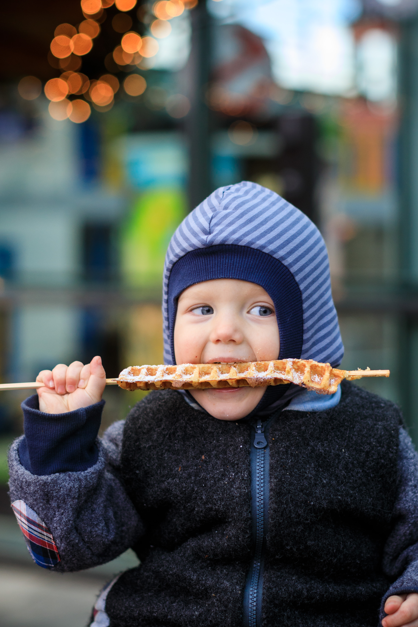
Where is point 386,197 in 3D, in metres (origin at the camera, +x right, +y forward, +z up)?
(0.86, 3.71, 0.56)

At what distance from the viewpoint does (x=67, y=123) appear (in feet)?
14.2

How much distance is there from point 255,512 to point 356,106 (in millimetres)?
2913

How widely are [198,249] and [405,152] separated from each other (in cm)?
266

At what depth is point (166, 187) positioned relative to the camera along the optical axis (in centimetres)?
403

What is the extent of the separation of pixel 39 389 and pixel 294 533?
17.6 inches

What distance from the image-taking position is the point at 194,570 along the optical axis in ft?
3.90

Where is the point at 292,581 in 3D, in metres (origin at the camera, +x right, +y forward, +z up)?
(0.13, 1.15, -0.41)

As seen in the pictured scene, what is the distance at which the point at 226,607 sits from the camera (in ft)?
3.72

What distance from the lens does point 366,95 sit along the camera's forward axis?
145 inches

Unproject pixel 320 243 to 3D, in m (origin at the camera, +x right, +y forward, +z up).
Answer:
(0.18, 1.26, 0.12)

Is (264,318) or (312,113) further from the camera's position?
(312,113)

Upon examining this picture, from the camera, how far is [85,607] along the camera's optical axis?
353cm

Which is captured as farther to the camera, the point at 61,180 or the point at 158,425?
the point at 61,180

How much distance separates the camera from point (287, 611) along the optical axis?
3.73 ft

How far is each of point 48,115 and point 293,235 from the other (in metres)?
3.49

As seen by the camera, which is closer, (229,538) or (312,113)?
(229,538)

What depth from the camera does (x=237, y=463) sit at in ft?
3.93

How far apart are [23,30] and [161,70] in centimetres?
132

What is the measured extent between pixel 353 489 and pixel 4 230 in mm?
3697

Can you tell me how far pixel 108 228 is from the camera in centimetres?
422
